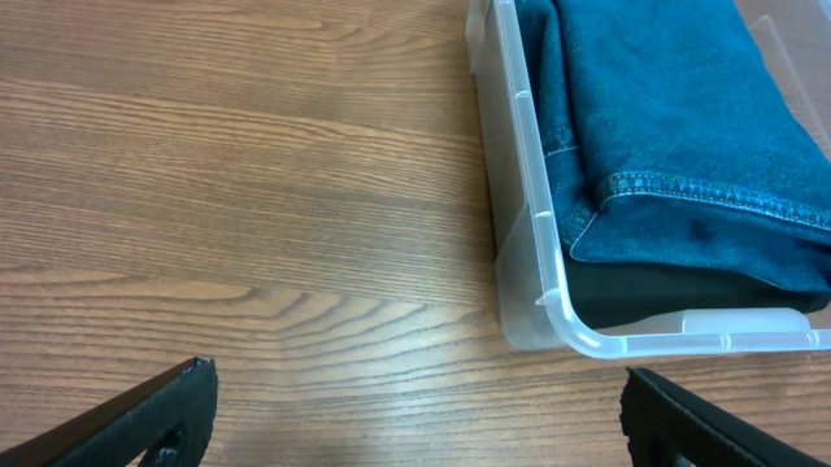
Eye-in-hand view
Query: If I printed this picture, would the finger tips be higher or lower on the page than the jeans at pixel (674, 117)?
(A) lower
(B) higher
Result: A
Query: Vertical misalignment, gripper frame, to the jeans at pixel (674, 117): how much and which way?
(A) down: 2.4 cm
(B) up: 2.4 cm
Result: B
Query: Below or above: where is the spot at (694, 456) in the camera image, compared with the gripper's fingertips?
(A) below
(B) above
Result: A
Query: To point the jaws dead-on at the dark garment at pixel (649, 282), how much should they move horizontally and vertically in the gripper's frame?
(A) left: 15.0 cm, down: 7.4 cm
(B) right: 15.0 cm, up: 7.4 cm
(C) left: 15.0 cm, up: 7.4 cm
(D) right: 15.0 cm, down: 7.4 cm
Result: D
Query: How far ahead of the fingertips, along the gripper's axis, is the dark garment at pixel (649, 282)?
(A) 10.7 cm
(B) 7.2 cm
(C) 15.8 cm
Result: C
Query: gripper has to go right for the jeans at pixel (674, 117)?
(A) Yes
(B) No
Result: A
